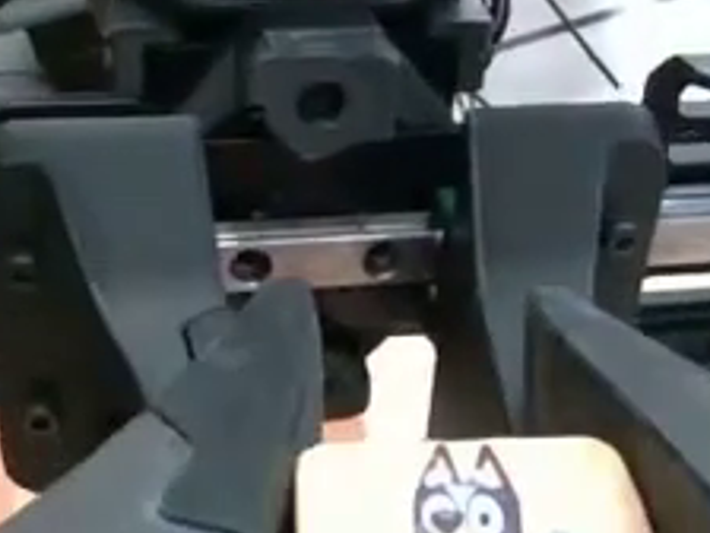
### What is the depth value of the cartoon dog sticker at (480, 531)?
around 7.3 cm

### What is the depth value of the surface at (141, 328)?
around 12.3 cm

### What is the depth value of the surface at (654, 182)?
around 14.5 cm

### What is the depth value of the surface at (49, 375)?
around 13.7 cm

